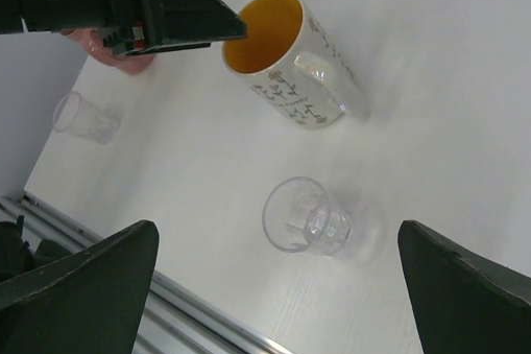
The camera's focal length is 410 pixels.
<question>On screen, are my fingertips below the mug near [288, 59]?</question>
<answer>yes</answer>
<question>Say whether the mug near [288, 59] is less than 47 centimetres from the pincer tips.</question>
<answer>yes</answer>
